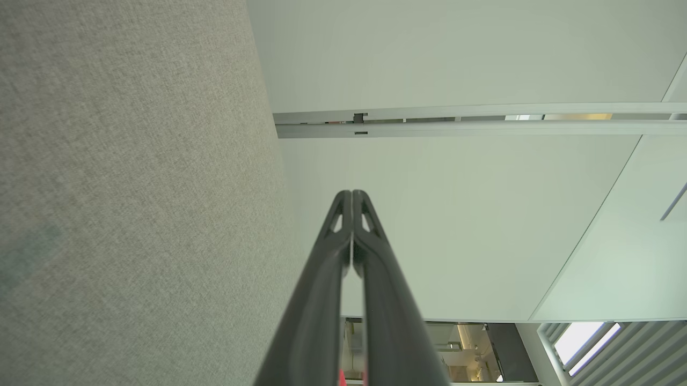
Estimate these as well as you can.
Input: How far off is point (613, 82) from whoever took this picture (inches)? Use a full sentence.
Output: The camera's distance to point (613, 82) comes out to 23.6 inches.
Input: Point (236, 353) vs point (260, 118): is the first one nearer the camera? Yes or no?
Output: Yes
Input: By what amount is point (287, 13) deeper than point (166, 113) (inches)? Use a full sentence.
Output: Point (287, 13) is more remote from the camera than point (166, 113) by 14.7 inches.
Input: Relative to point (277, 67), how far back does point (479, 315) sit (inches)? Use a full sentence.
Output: Measured from the camera, point (479, 315) sits behind point (277, 67) by 18.1 inches.
